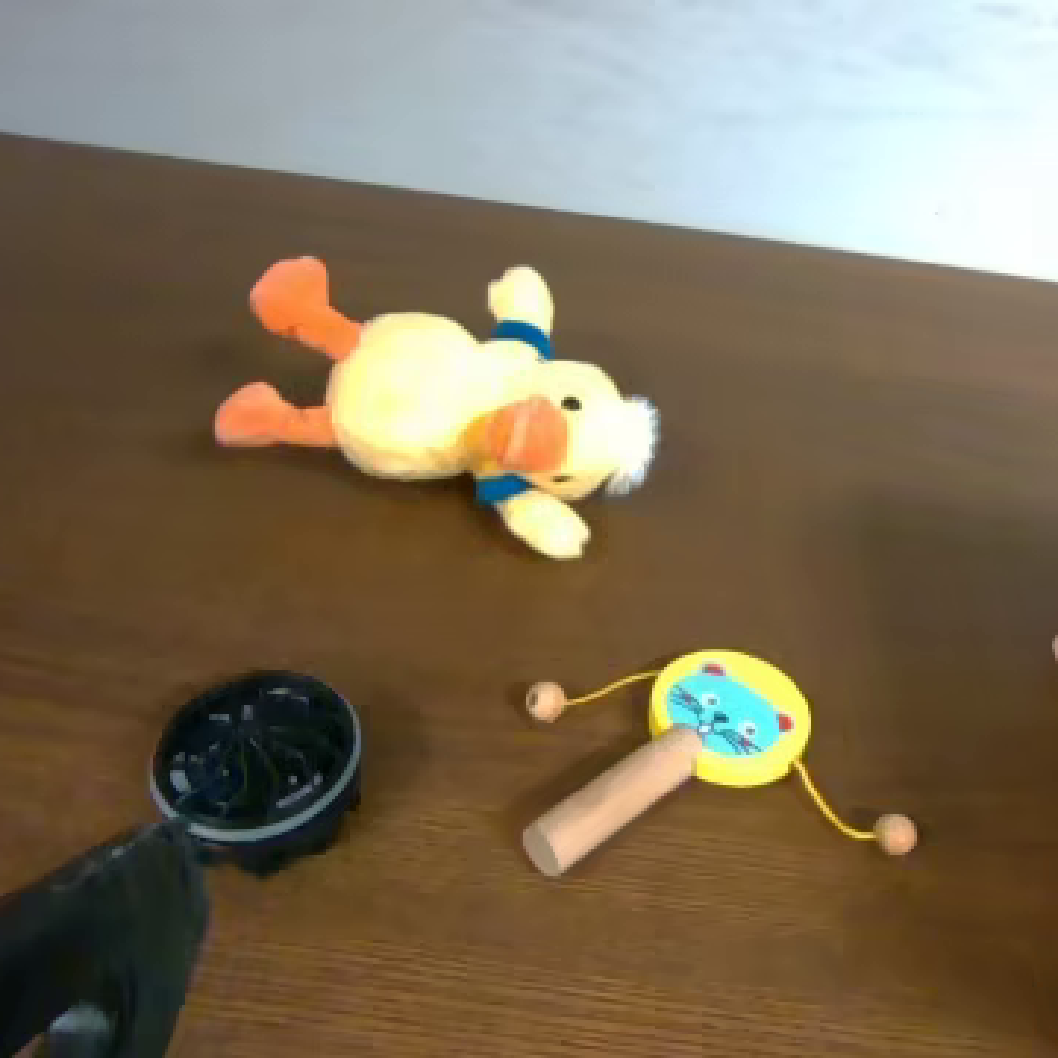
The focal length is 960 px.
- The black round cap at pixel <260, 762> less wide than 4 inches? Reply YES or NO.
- YES.
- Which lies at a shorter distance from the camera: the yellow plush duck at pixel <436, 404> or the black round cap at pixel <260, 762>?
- The black round cap, it seems.
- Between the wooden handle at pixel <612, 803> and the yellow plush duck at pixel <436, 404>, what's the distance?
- About 6.2 inches apart.
